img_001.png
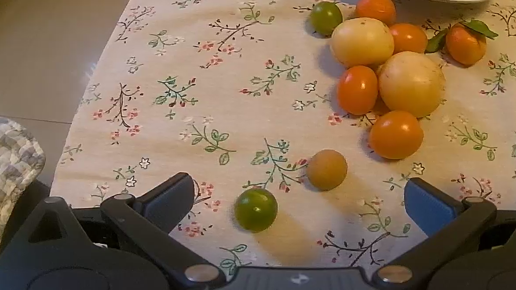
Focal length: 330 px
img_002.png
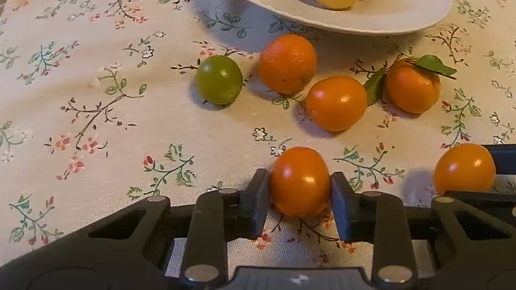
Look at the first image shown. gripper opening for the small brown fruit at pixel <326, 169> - 27 mm
